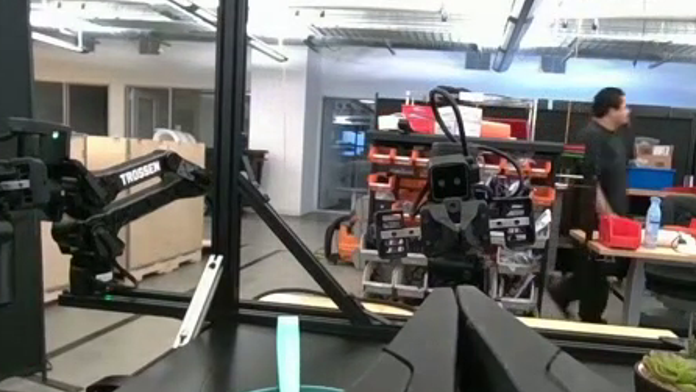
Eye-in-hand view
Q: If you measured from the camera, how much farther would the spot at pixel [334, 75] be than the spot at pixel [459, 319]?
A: 5.06 m
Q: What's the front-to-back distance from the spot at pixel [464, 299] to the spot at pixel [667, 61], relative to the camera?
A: 4.29 m
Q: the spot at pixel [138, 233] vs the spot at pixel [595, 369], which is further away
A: the spot at pixel [138, 233]
